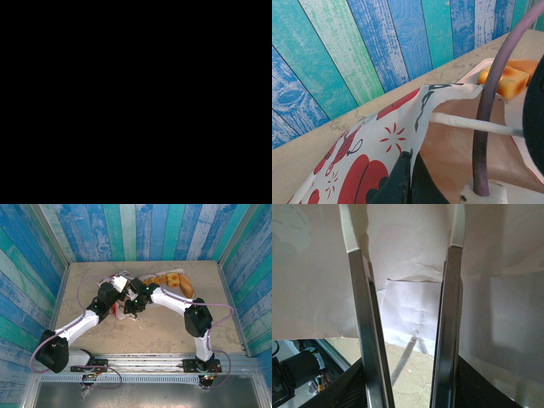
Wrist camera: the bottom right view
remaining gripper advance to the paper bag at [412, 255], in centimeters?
12.0 centimeters

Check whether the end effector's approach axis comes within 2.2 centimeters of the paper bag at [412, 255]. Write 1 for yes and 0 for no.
0

